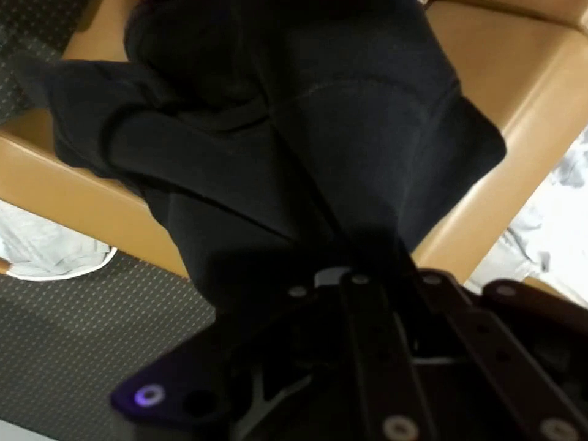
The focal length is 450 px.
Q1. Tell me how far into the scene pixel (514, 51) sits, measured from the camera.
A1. 0.698 meters

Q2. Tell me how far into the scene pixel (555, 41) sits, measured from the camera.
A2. 0.665 meters

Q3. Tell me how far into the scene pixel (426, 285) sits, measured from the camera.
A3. 0.129 meters

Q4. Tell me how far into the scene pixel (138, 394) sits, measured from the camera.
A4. 0.086 meters

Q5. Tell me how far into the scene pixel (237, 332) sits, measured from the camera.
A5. 0.104 meters

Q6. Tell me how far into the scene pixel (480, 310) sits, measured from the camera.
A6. 0.108 meters

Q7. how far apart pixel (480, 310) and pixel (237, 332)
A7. 0.058 meters

